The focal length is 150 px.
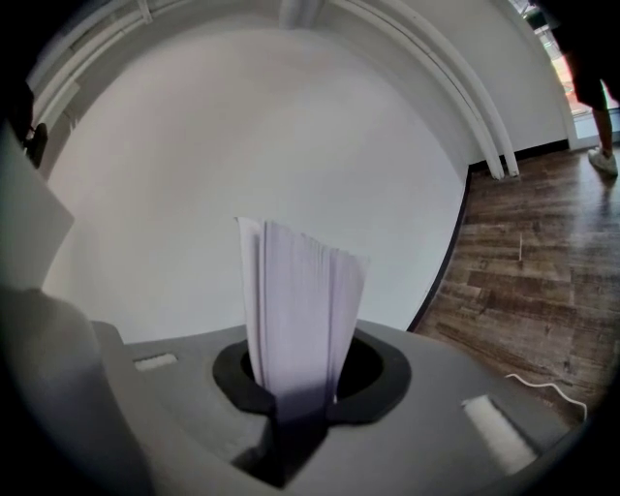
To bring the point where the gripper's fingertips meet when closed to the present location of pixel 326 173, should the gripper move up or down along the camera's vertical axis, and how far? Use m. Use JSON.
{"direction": "up", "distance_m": 0.318}

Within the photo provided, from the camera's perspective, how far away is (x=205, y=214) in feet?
1.365

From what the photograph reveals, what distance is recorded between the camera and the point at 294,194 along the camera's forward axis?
491 mm

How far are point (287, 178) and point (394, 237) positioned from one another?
1.676 feet

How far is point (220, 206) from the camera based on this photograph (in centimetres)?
42.8

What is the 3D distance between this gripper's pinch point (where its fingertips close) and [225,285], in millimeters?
447

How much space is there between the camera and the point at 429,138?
2.215 ft

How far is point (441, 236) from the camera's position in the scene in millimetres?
689

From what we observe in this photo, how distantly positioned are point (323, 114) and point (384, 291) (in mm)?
817

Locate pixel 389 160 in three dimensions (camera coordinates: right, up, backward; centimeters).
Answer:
(36.6, 39.8, -59.0)

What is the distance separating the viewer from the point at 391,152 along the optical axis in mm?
593

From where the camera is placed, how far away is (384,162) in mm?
582

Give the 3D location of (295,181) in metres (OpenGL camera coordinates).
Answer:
(-0.058, 0.221, -0.490)

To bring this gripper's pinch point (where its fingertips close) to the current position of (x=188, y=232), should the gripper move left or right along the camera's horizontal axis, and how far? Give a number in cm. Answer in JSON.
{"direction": "left", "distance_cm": 40.6}

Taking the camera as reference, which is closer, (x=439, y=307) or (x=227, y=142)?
(x=227, y=142)

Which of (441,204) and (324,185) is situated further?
(441,204)

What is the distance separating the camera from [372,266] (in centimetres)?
57.8

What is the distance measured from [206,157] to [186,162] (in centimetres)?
8.1

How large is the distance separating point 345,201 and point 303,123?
1.191 feet

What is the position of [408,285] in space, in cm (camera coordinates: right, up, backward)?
(47.0, -20.1, -63.0)

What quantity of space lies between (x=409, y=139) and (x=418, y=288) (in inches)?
32.07

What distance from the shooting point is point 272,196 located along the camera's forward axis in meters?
0.473

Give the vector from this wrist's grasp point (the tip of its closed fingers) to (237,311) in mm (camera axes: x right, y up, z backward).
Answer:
(-253, -181, -344)

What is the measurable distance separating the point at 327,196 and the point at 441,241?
73.1 cm
